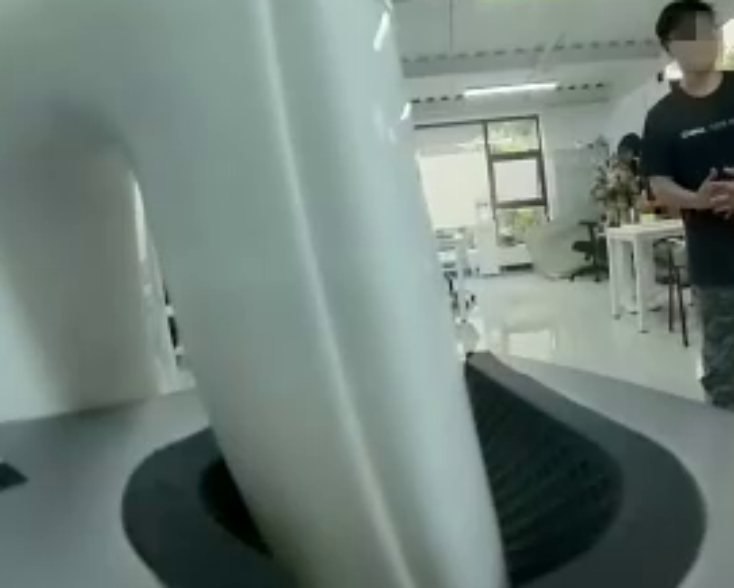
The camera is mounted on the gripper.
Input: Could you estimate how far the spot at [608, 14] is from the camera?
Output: Approximately 2.98 m.
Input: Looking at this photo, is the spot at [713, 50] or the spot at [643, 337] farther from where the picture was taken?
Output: The spot at [643, 337].
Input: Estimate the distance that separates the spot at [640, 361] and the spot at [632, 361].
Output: Approximately 0.05 m.
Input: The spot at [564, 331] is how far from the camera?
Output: Approximately 3.25 m.
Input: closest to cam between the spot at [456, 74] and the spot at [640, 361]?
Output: The spot at [640, 361].
